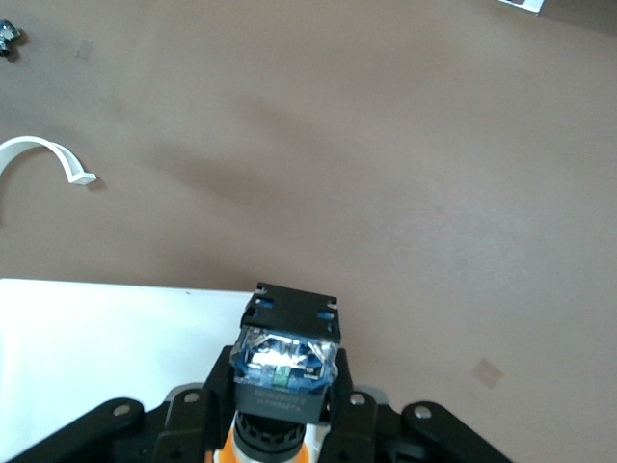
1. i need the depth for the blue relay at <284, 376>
About 5.0 inches from the camera.
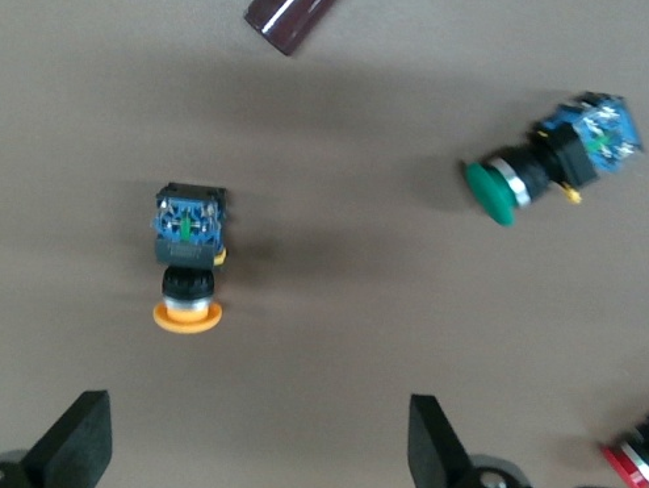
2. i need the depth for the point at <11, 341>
About 12.7 inches from the camera.
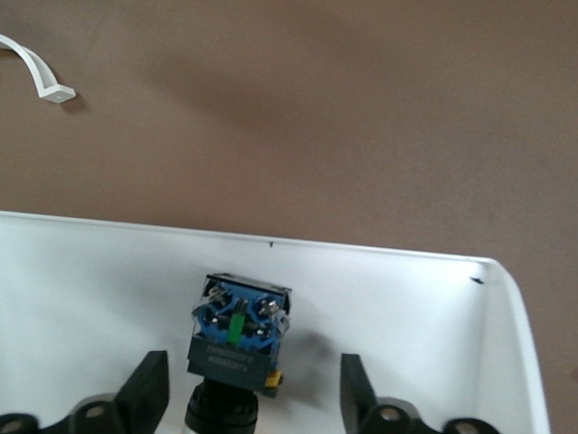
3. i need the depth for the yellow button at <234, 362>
About 6.0 inches from the camera.
